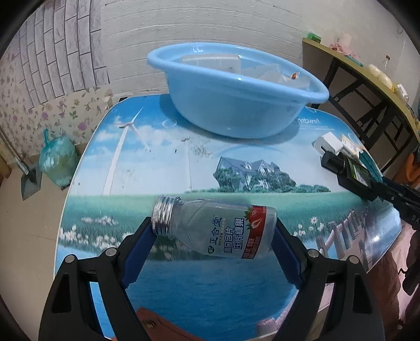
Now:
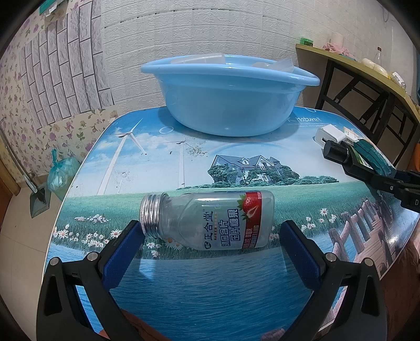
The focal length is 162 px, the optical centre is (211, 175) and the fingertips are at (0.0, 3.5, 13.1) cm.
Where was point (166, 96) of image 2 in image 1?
[170, 89]
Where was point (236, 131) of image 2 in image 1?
[240, 132]
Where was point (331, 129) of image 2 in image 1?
[331, 138]
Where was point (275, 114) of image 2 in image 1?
[279, 121]
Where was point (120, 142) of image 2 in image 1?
[121, 134]
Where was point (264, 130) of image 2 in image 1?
[267, 134]
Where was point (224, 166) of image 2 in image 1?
[228, 170]
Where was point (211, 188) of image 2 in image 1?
[217, 192]
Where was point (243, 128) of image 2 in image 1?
[247, 131]
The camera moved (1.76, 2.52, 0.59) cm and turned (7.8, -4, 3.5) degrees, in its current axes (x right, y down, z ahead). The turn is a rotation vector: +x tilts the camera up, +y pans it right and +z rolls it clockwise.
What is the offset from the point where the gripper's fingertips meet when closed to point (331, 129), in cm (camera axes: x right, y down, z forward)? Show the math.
Same point in image 1: (331, 138)
Lens distortion: noticeable, but triangulation still works here
Without the rotation = (331, 138) rotated by (-7.8, 4, -3.5) degrees = (344, 151)
Shift in y = 151 - 129 = 22 px
Pixels from centre = 151 - 175 = -24 px
Depth = (focal length · move down - pixels from centre · move ahead) / shift = (162 · 2.52 - (-24) · 0.59) / 22 = (408.24 - (-14.16)) / 22 = 422.4 / 22 = 19.2 cm
Right of the camera ≈ 18.8 cm
Down from the camera ≈ -7.2 cm
Offset = (right, down, depth) - fingertips = (18.8, -7.2, 19.2) - (0.0, 3.5, 13.1) = (18.8, -10.7, 6.1) cm
Between the fingers? no
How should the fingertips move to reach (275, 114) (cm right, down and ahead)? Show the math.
Same point in image 1: (279, 121)
Lens distortion: noticeable, but triangulation still works here
Without the rotation = (279, 121) rotated by (-7.8, 4, -3.5) degrees = (287, 139)
Shift in y = 139 - 114 = 25 px
Pixels from centre = 139 - 175 = -36 px
Depth = (focal length · move down - pixels from centre · move ahead) / shift = (162 · 2.52 - (-36) · 0.59) / 25 = (408.24 - (-21.24)) / 25 = 429.48 / 25 = 17.2 cm
Right of the camera ≈ 7.6 cm
Down from the camera ≈ -7.2 cm
Offset = (right, down, depth) - fingertips = (7.6, -7.2, 17.2) - (0.0, 3.5, 13.1) = (7.6, -10.7, 4.1) cm
Between the fingers? no
